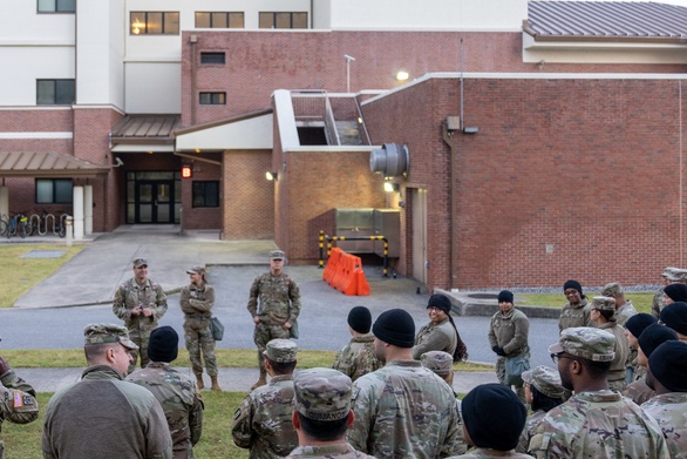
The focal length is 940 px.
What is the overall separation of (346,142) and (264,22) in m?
13.9

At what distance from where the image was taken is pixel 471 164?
24.3m

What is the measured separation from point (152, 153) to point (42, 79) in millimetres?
6187

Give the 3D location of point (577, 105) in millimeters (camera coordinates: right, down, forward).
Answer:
(5948, -3148, 24340)

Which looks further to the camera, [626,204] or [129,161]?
[129,161]

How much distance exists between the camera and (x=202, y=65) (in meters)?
41.4

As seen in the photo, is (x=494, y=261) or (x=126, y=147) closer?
(x=494, y=261)

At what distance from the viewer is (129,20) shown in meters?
45.6

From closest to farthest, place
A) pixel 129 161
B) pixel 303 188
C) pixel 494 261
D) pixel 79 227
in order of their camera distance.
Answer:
1. pixel 494 261
2. pixel 303 188
3. pixel 79 227
4. pixel 129 161

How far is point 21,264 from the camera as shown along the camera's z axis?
1181 inches

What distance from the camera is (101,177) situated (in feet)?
140

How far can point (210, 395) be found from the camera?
43.9 ft

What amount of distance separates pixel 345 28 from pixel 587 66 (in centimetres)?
1047

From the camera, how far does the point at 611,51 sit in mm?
39860

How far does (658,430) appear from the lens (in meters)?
4.71

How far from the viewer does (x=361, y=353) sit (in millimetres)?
7964

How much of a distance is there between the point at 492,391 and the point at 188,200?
3940 centimetres

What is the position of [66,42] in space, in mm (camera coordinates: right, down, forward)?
(-12428, -8332, 42339)

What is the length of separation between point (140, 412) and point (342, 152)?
25.8 meters

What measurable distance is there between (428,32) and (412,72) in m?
1.88

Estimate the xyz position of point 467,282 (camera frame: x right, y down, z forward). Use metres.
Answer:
(3.22, 1.38, 24.54)

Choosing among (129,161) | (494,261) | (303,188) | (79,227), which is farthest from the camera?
(129,161)

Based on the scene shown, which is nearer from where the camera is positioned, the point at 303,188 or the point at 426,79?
the point at 426,79
